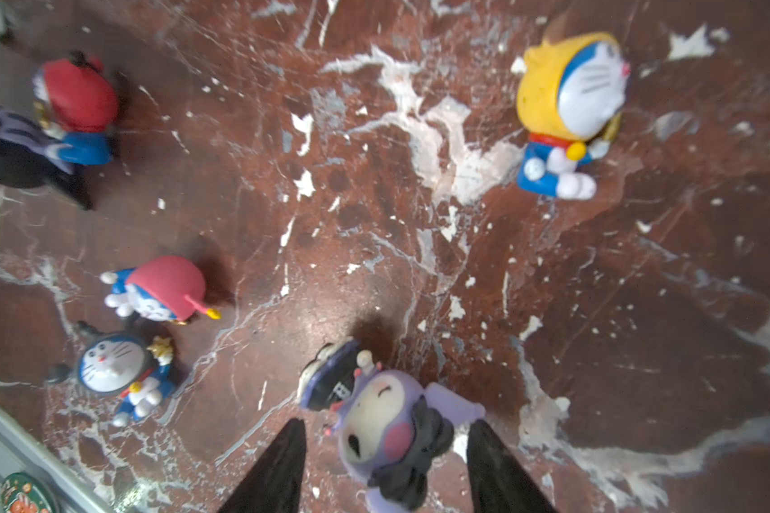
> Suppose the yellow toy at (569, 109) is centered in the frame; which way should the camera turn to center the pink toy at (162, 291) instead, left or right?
left
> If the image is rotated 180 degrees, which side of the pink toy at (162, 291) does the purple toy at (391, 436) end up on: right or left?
left
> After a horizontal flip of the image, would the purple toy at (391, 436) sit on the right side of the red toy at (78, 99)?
no
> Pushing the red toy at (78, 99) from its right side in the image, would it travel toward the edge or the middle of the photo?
the edge
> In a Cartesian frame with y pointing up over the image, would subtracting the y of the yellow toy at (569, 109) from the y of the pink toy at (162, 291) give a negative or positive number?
negative
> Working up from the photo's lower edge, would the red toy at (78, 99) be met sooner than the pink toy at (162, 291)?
no
